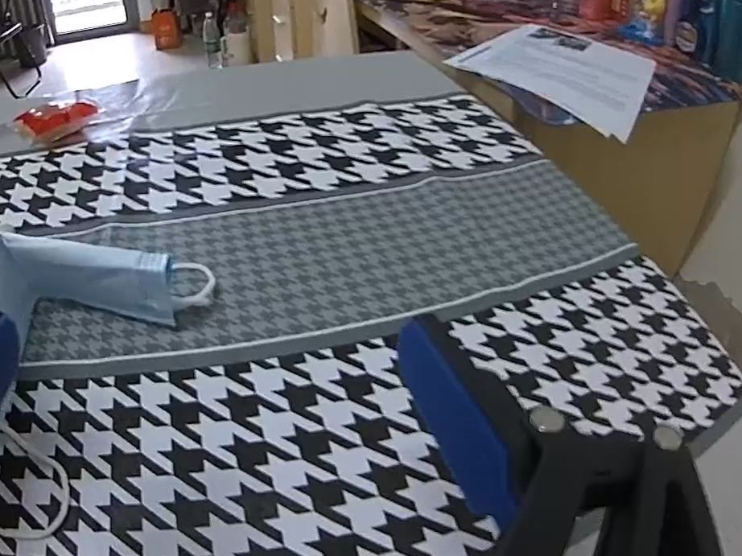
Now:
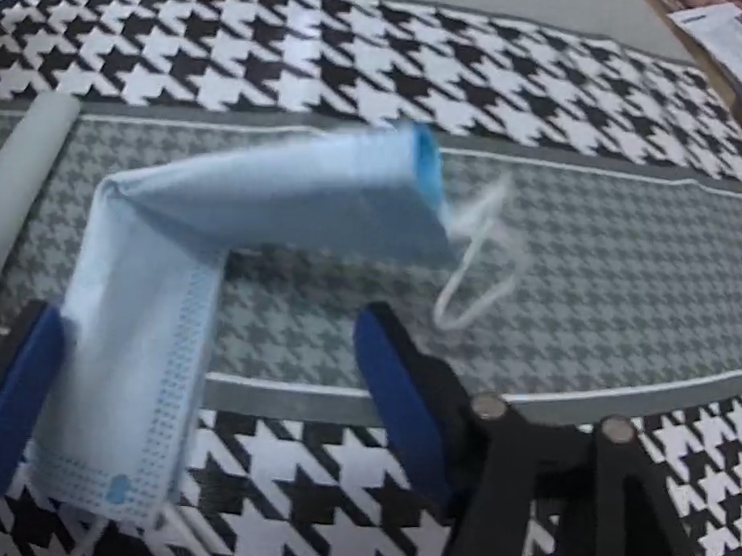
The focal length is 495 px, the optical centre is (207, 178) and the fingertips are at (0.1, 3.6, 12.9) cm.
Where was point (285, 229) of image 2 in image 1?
[77, 288]
